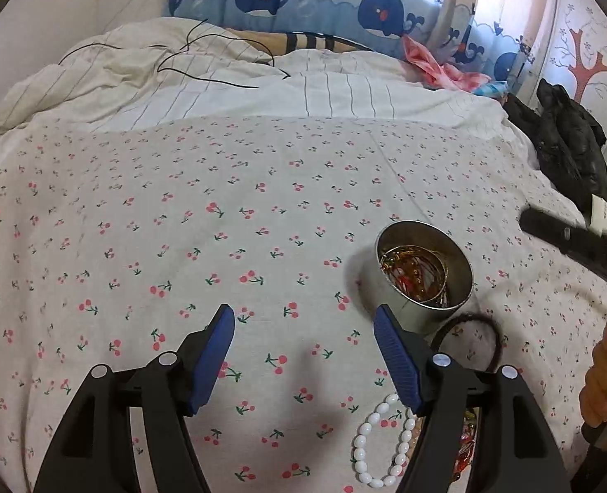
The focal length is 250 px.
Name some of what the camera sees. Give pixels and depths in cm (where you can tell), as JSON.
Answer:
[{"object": "whale-print curtain", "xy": [304, 4]}, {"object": "black garment", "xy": [568, 149]}, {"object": "cherry-print sheet", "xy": [221, 243], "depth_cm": 22.4}, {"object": "round metal tin", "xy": [423, 264], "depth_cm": 23.5}, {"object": "white bead bracelet", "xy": [382, 445]}, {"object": "black cable", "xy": [204, 79]}]

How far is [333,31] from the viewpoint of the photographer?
0.711 meters

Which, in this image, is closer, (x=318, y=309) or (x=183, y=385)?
(x=183, y=385)

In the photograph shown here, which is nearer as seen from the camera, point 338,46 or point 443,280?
point 443,280

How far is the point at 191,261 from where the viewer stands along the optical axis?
0.205 metres

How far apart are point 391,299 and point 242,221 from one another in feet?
0.514

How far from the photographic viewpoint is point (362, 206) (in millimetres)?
295

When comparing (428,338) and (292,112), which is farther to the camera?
(292,112)

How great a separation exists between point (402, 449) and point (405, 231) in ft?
0.631

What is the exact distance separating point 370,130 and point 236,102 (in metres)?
0.262

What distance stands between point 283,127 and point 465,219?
12.31 inches

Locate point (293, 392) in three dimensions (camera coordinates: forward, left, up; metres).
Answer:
(0.153, 0.007, -0.100)

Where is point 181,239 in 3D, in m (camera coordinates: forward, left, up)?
(0.214, 0.111, 0.006)

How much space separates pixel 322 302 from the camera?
0.670ft

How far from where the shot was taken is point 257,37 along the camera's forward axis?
636 millimetres

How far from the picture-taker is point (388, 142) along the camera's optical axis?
1.285ft

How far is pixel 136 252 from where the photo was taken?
0.640ft

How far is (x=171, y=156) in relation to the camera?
0.298 metres
